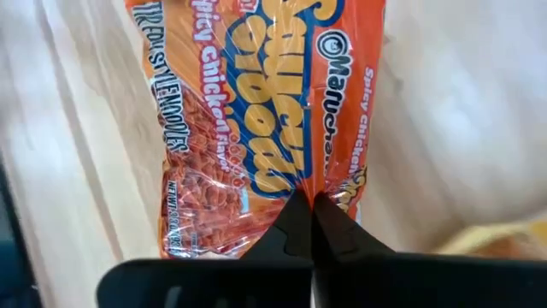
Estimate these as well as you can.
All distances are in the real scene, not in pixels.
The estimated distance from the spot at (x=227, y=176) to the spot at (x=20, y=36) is 32.6 cm.
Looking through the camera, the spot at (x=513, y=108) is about 13.1 cm away.
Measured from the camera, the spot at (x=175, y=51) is 10.9 cm away.
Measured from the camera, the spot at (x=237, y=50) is 10.3 cm away.
